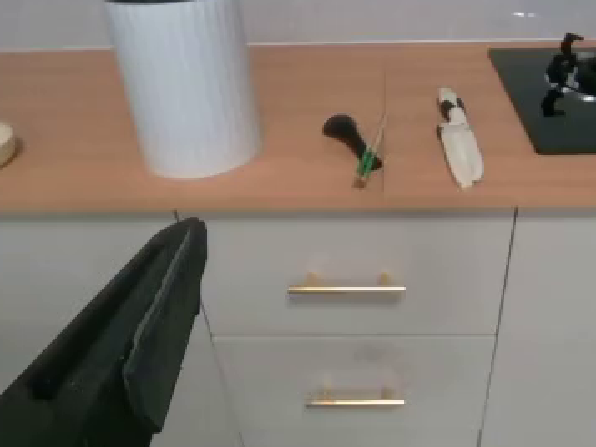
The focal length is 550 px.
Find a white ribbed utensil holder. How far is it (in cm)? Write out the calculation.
Location: (174, 20)
Edges: (125, 87), (249, 66)
Apparent size = sqrt((249 - 125)^2 + (87 - 66)^2) = 126 px
Real size ≈ 13.0 cm
Depth = focal length * real size / apparent size = 550 * 13.0 / 126 = 56.7 cm
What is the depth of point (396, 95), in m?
0.80
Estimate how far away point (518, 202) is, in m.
0.59
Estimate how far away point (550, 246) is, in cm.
63.4
